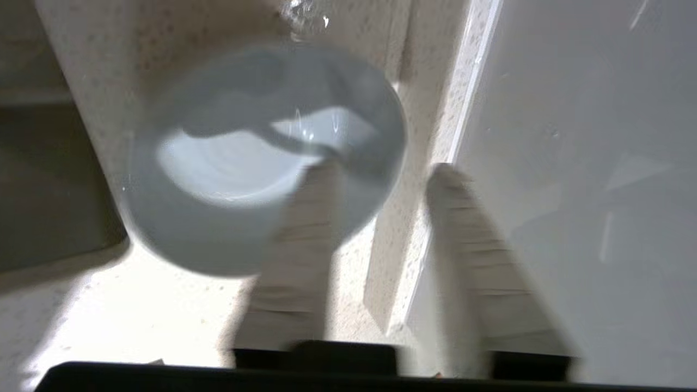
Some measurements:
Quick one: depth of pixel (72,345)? Approximately 21.3 centimetres
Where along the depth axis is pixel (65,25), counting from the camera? Approximately 13.8 centimetres
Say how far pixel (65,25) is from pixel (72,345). Approximately 18.6 centimetres
